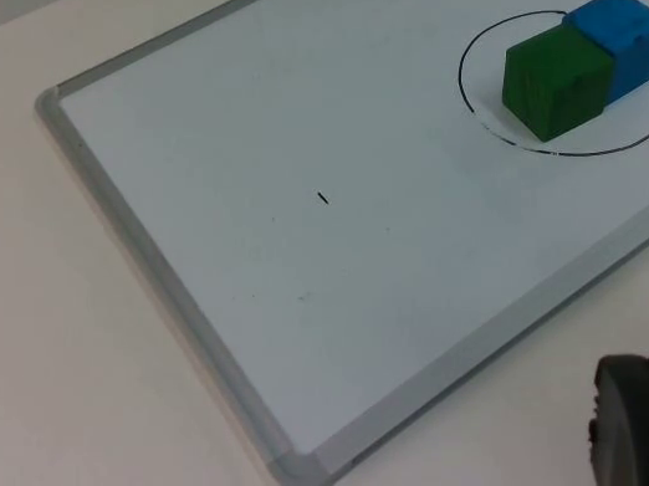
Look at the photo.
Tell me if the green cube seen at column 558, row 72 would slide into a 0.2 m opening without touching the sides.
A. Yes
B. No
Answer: A
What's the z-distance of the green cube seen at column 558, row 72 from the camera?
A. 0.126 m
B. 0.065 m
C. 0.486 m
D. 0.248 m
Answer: C
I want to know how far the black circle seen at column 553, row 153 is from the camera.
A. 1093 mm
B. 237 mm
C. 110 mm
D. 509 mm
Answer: D
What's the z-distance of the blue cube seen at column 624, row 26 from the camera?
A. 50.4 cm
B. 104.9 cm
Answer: A
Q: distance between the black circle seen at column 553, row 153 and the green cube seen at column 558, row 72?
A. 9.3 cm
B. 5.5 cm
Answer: B
